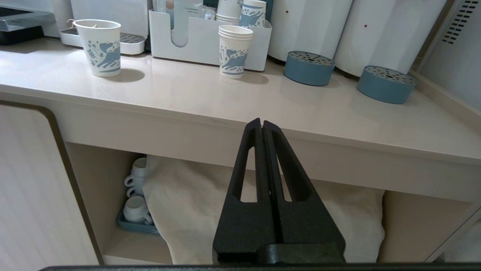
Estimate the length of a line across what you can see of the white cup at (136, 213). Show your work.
Actual size: about 7.9 cm
Edges: (130, 197), (140, 223)
Size in pixels = sqrt((140 - 130)^2 + (223 - 197)^2) = 28 px
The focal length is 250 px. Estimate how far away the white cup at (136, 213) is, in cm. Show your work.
Depth = focal length * actual size / size in pixels = 250 * 7.9 / 28 = 70.5 cm
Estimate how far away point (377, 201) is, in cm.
71.8
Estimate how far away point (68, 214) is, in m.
0.551
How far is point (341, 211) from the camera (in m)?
0.663
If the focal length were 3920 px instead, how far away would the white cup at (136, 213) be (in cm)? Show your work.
Depth = focal length * actual size / size in pixels = 3920 * 7.9 / 28 = 1106.0 cm
